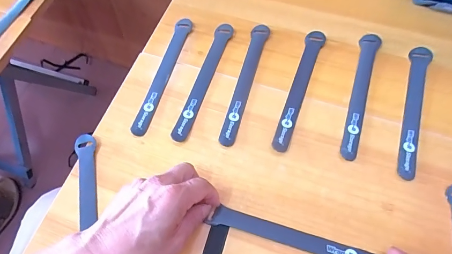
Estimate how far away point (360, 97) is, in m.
0.393
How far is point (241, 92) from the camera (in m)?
0.407
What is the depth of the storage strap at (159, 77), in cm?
42.3
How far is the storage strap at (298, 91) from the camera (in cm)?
40.4
